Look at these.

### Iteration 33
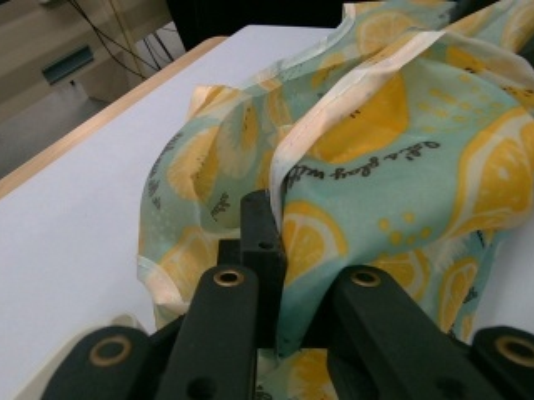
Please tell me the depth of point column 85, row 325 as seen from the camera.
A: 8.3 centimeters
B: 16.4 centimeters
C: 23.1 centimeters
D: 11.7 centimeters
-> C: 23.1 centimeters

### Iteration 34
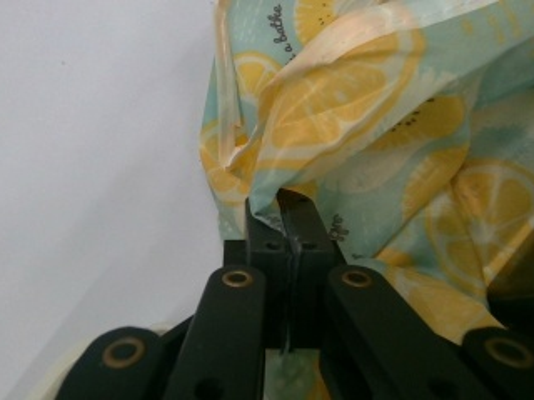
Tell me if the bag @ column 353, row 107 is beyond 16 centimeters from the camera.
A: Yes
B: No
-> B: No
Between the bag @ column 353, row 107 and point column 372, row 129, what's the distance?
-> 0.7 centimeters
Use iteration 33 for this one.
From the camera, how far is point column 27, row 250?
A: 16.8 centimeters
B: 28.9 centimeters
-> B: 28.9 centimeters

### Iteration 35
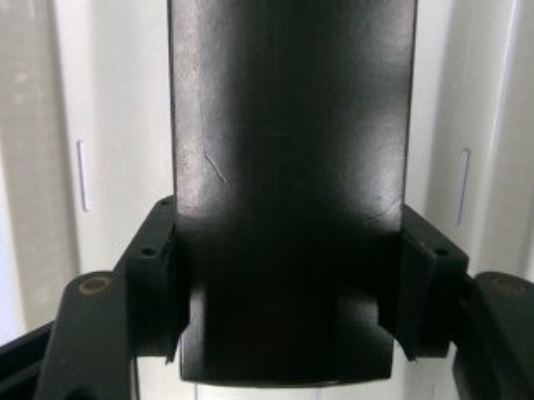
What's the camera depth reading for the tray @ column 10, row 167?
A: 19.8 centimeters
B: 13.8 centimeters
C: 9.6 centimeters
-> B: 13.8 centimeters
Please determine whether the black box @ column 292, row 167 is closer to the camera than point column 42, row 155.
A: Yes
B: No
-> A: Yes
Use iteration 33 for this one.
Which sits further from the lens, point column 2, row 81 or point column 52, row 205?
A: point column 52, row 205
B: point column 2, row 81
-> B: point column 2, row 81
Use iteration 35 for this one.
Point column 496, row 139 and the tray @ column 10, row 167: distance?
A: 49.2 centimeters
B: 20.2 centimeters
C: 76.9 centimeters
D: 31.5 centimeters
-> B: 20.2 centimeters
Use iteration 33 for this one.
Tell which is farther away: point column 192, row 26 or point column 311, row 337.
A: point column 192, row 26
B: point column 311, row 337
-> A: point column 192, row 26
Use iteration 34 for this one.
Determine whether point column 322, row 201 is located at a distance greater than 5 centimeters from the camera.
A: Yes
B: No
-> A: Yes
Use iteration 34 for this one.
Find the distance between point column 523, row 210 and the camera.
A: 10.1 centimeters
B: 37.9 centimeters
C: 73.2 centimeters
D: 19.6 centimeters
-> A: 10.1 centimeters
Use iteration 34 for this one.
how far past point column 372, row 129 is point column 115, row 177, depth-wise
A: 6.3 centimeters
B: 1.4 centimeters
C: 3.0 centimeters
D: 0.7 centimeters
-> A: 6.3 centimeters
